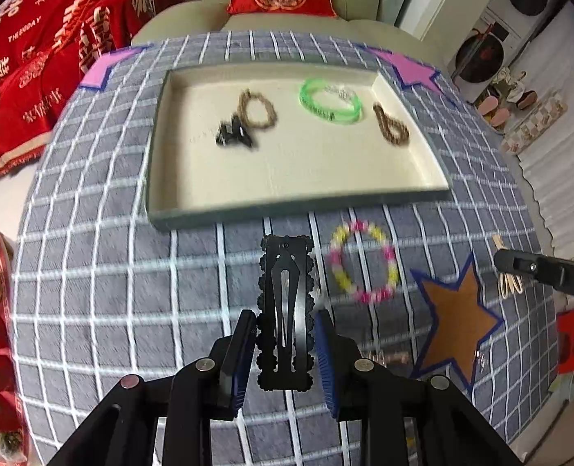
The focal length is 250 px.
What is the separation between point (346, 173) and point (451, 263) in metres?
0.147

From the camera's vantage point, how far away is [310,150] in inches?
9.66

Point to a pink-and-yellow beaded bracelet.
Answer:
[364, 267]

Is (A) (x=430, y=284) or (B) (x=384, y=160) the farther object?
(B) (x=384, y=160)

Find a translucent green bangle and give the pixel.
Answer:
[330, 102]

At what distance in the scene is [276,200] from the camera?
7.20 inches

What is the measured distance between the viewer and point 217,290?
0.182 meters

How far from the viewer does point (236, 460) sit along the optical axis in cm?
13.1

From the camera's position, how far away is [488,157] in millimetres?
334

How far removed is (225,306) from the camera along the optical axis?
7.02 inches

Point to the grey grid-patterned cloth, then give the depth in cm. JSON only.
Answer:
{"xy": [119, 280], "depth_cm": 17.1}

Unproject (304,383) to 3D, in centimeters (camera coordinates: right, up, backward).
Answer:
(0.9, -7.0, -10.3)

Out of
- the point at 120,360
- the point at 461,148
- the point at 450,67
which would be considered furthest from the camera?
the point at 450,67

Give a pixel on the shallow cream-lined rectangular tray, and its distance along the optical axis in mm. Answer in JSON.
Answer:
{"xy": [283, 214], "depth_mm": 211}

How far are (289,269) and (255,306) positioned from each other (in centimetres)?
7.2

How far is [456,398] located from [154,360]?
0.618 ft

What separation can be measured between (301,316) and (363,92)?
33.0 centimetres

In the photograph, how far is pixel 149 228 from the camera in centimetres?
19.2

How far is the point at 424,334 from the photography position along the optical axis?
19.3cm

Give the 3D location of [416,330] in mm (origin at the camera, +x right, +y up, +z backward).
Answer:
(117, -85, -194)

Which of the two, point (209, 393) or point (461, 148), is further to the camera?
point (461, 148)
